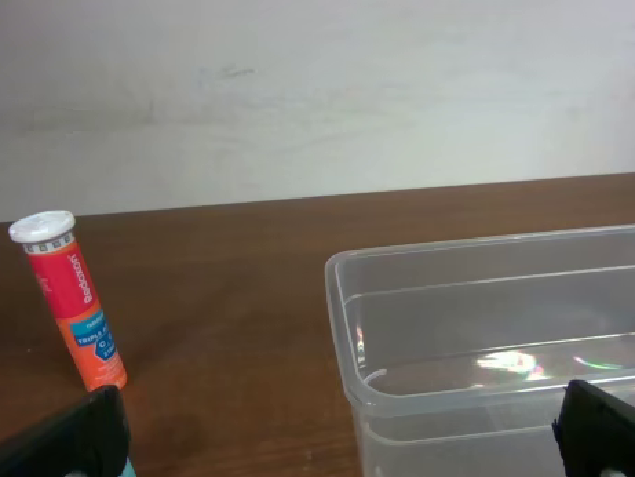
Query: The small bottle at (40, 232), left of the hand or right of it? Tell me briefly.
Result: Hmm, left.
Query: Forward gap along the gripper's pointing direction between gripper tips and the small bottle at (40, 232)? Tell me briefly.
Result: 16.2 centimeters from the fingertips.
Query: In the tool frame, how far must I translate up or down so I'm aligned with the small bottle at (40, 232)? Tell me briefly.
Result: The gripper should go 3.1 centimeters down.
